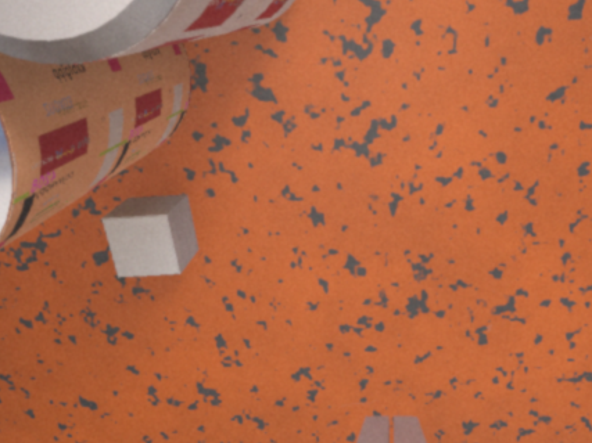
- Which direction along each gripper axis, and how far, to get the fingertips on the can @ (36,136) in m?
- Shift 0.076 metres left, 0.045 metres up and 0.040 metres forward.
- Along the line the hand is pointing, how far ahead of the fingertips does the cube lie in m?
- Roughly 0.124 metres ahead of the tips.
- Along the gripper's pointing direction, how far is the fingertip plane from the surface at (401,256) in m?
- Estimated 0.151 metres.
